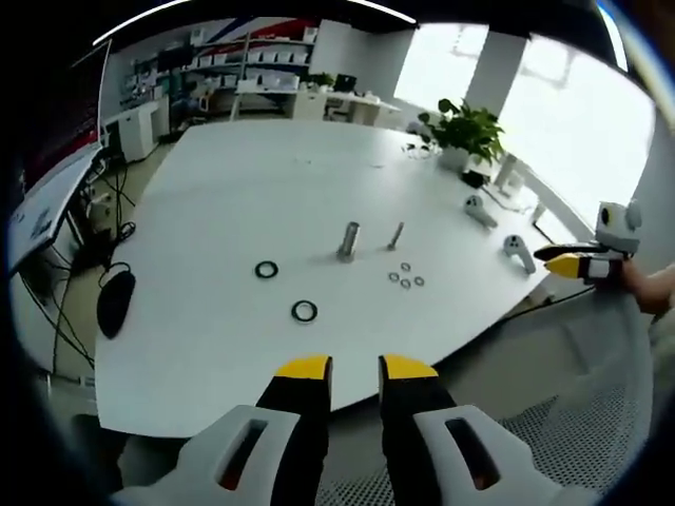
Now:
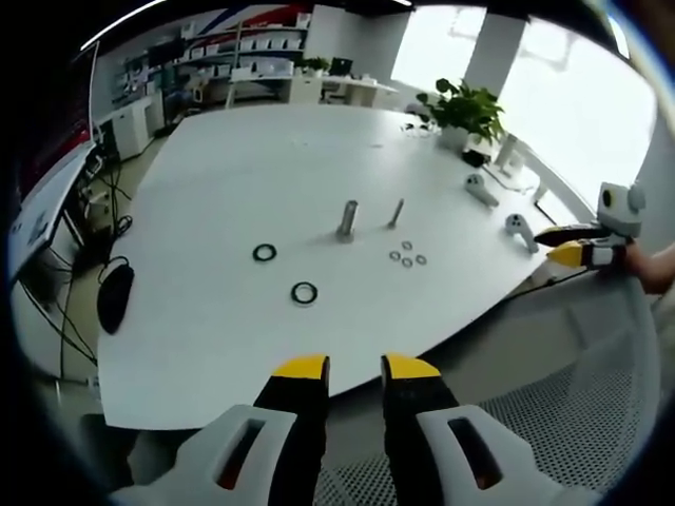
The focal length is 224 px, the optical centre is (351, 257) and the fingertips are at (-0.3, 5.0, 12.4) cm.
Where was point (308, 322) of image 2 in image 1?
[308, 339]
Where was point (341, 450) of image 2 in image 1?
[341, 466]
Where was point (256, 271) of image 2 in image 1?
[258, 287]
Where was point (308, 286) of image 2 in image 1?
[308, 304]
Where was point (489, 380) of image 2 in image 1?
[485, 398]
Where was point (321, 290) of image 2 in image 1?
[321, 309]
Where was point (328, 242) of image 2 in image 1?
[329, 262]
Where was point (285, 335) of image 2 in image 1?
[285, 351]
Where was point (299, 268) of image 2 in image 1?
[300, 286]
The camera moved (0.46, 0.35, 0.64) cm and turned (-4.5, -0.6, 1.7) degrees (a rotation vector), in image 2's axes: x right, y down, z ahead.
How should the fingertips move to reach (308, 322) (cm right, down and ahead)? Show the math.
Same point in image 1: (308, 339)
Lens distortion: small
Corrected for the turn = (308, 339) rotated by (4.5, 0.6, -1.7) degrees = (314, 321)
Parallax in x = 314 - 308 = 6 px, too small to triangulate
Depth: about 25.8 cm
Right of the camera: about -5.2 cm
Down from the camera: about 7.7 cm
From the fingertips = (right, down, depth) - fingertips = (-5.2, 7.7, 25.8) - (-0.3, 5.0, 12.4) = (-4.9, 2.7, 13.4) cm
Is that point where the fingertips would close? no
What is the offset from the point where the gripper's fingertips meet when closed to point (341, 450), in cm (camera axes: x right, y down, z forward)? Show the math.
Same point in image 1: (341, 466)
Lens distortion: too large to triangulate
Depth: about 16.4 cm
Right of the camera: about -1.1 cm
Down from the camera: about 19.5 cm
From the fingertips = (right, down, depth) - fingertips = (-1.1, 19.5, 16.4) - (-0.3, 5.0, 12.4) = (-0.8, 14.5, 4.0) cm
Is that point where the fingertips would close? no
